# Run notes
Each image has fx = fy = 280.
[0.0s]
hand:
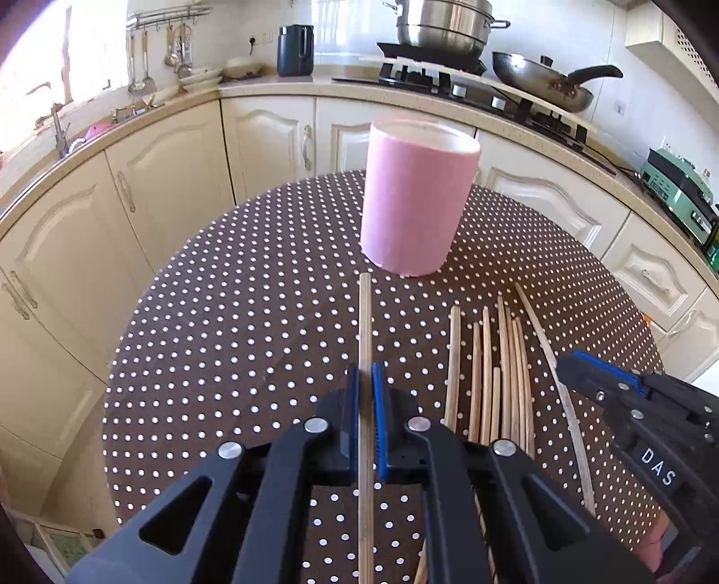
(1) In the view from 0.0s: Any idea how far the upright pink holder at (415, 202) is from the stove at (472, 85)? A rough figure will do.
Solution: 25 inches
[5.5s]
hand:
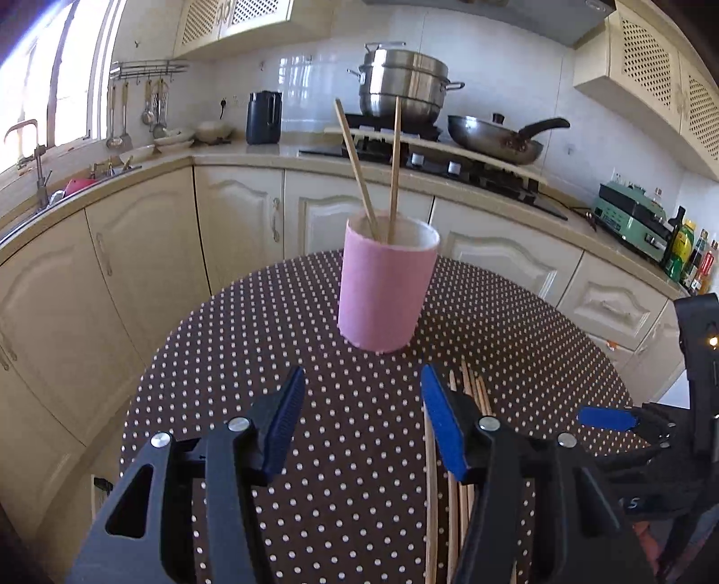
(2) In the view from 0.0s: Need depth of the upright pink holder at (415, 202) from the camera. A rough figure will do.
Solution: 7 inches
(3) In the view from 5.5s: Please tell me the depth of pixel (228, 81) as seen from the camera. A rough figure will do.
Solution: 41 inches
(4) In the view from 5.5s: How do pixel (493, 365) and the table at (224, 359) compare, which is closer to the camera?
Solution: the table at (224, 359)
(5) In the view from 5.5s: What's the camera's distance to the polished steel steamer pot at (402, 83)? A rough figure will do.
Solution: 24 inches
